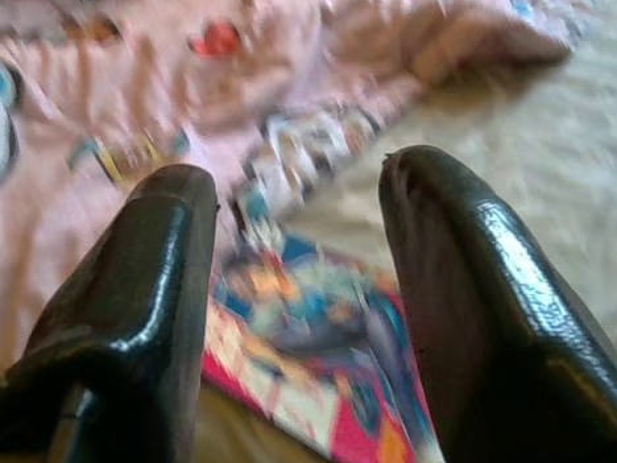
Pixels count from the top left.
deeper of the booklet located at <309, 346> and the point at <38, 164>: point at <38, 164>
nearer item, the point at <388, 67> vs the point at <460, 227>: point at <460, 227>
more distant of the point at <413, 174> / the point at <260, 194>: point at <260, 194>
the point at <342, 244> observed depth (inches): 18.1
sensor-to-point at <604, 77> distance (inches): 25.8
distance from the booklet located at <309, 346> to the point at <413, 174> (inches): 12.2
